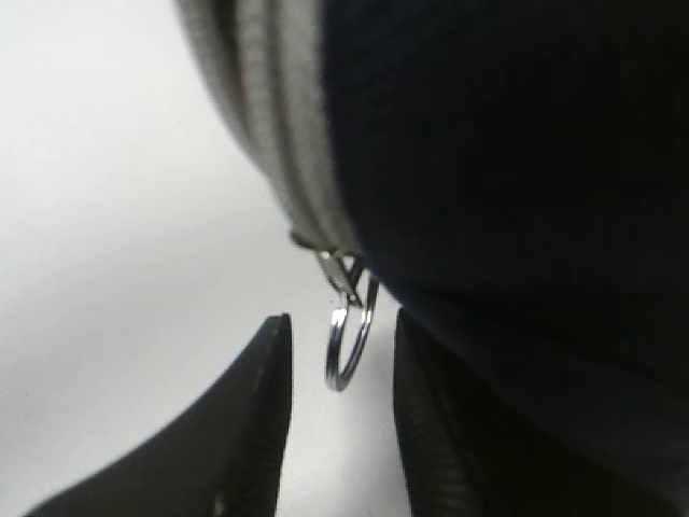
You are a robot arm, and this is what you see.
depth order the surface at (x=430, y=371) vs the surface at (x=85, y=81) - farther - The surface at (x=85, y=81)
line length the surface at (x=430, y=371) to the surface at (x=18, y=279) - 0.19 m
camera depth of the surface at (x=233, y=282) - 0.20 m
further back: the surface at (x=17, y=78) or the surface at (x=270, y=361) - The surface at (x=17, y=78)
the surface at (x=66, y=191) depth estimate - 0.23 m
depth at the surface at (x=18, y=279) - 0.21 m
